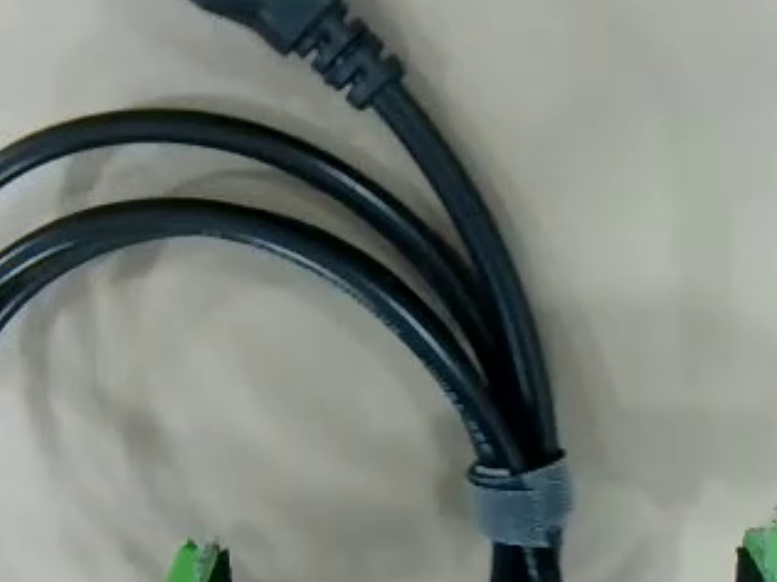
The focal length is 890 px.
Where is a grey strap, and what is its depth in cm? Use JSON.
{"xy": [519, 506], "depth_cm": 15.0}
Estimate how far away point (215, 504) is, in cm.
19.2
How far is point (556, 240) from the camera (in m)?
0.161
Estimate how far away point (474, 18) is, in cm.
14.9
